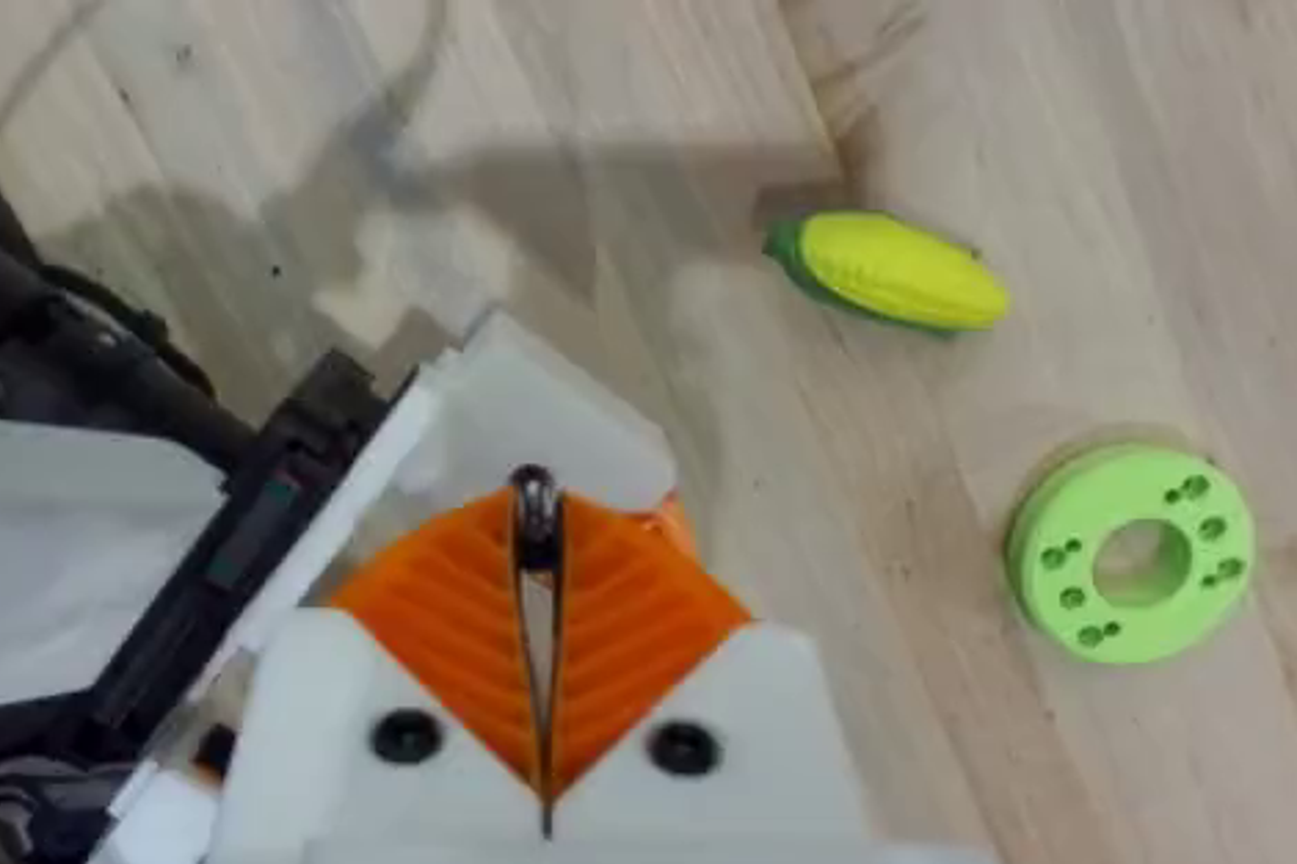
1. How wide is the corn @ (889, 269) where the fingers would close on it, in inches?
Approx. 1.4 in.
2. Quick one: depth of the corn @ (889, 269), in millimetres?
Approx. 357 mm.
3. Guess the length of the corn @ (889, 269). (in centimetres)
Approx. 9.2 cm.
